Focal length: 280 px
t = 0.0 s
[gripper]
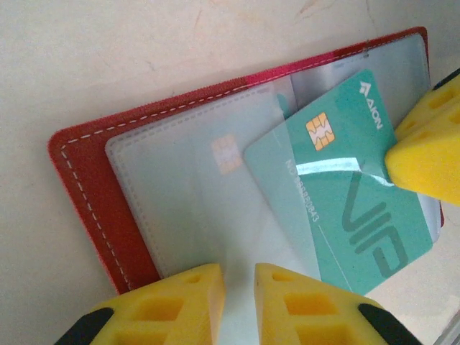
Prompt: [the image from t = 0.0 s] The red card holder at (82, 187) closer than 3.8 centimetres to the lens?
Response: no

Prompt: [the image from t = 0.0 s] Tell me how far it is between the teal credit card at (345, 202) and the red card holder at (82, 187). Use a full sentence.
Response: The segment joining the teal credit card at (345, 202) and the red card holder at (82, 187) has a length of 8.7 centimetres.

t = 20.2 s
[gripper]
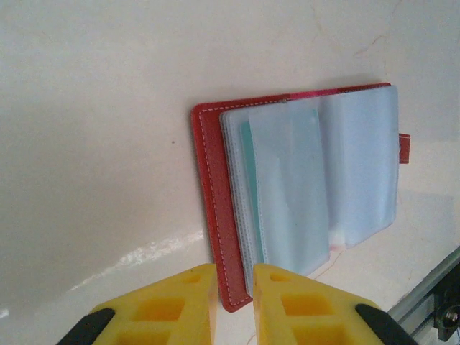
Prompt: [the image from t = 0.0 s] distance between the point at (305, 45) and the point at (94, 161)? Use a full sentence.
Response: Measured point to point, the point at (305, 45) and the point at (94, 161) are 8.3 centimetres apart.

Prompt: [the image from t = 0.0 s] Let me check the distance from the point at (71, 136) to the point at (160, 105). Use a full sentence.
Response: The direct distance between the point at (71, 136) and the point at (160, 105) works out to 2.5 centimetres.

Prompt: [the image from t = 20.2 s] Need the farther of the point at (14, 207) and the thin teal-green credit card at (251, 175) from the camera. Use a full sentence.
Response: Out of the point at (14, 207) and the thin teal-green credit card at (251, 175), the one further from the camera is the thin teal-green credit card at (251, 175).

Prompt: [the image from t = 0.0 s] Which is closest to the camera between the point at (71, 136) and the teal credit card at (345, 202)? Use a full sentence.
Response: Of the point at (71, 136) and the teal credit card at (345, 202), nearest the camera position is the point at (71, 136).

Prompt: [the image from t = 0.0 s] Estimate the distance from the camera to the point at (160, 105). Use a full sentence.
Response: The camera sees the point at (160, 105) at a depth of 8.1 centimetres.

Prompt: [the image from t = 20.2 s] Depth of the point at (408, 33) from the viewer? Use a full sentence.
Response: The scene depth at the point at (408, 33) is 21.9 centimetres.

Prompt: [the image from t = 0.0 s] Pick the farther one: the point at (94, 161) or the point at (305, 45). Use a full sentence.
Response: When the point at (94, 161) and the point at (305, 45) are compared by camera distance, the farther is the point at (305, 45).

